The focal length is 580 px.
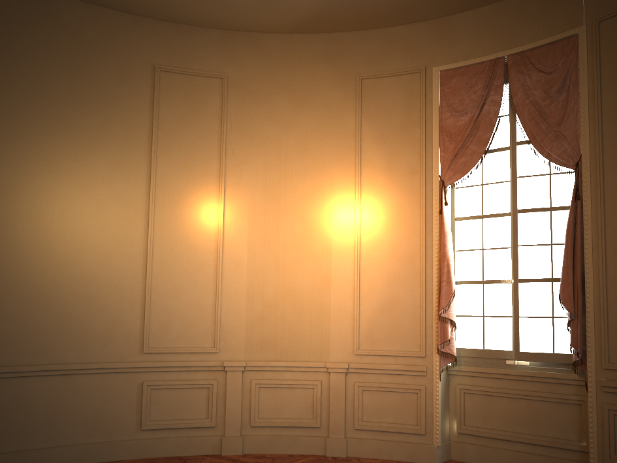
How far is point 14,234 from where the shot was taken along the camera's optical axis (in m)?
5.12

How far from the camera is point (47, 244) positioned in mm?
5265

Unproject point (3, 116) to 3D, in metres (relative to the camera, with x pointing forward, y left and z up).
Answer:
(5.16, 2.61, 0.98)

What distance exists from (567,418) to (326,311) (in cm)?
237

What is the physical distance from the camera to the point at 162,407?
550 centimetres

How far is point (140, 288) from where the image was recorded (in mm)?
5577

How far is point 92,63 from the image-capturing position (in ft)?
18.6

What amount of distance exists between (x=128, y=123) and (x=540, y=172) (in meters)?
3.88

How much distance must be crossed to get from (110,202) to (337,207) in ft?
7.14

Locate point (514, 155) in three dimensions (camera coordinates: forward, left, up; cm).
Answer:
(518, -186, 69)

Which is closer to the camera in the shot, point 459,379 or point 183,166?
point 459,379

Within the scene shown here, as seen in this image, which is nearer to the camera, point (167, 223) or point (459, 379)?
point (459, 379)

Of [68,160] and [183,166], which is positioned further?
[183,166]

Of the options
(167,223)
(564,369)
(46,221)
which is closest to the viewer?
(564,369)

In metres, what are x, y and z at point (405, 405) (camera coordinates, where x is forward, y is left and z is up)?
(5.35, -0.91, -1.64)

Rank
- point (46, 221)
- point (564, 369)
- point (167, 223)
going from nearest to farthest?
point (564, 369)
point (46, 221)
point (167, 223)

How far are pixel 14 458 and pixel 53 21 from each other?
12.6 feet

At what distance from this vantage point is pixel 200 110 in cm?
597

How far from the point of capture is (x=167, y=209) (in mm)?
5756

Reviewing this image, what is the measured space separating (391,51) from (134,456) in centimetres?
463

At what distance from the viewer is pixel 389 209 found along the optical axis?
18.6 feet

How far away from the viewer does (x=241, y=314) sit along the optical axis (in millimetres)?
5743

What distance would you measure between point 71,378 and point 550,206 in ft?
14.8
